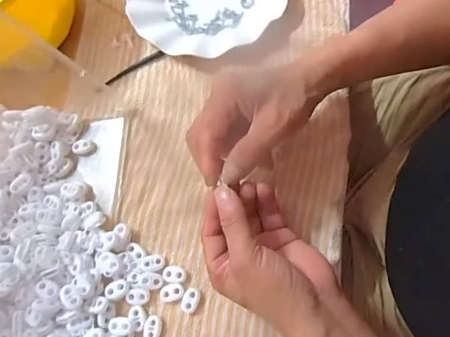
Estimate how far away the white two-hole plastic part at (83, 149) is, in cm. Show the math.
Endpoints: (71, 148), (98, 148)
Real size ≈ 2.8 cm
Size in the image = 98 − 71 = 27 px
Focal length ≈ 370 px
Distance = focal length × real size ÷ size in the image = 370 × 2.8 ÷ 27 = 38.4 cm
